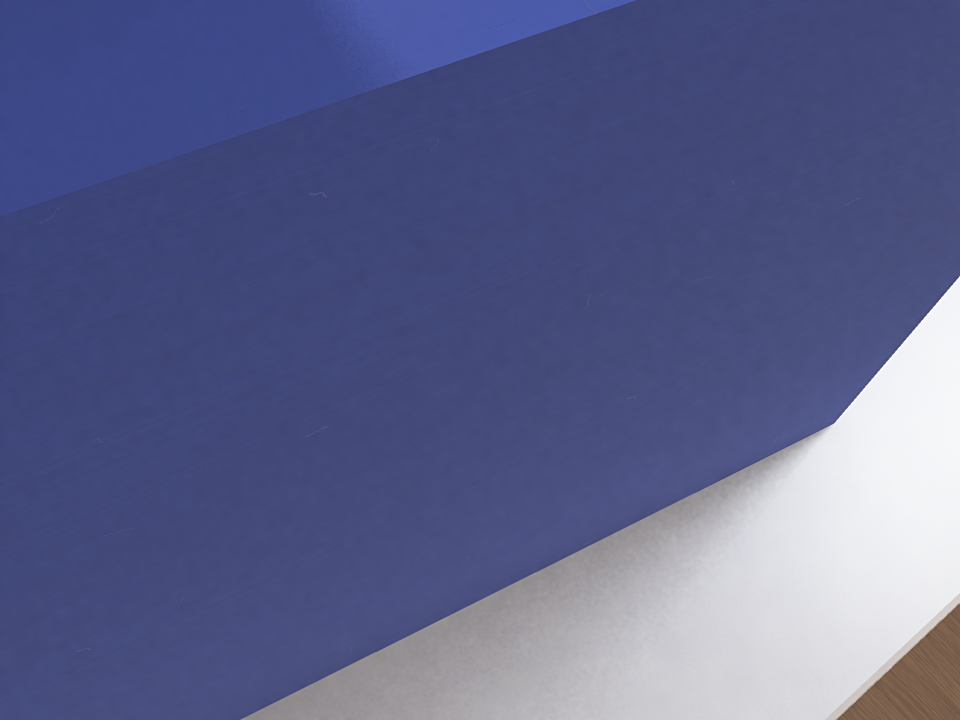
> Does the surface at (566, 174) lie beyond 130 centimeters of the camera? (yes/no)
No.
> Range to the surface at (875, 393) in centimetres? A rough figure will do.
88
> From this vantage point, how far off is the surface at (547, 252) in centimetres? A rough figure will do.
56
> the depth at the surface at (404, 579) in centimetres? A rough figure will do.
71
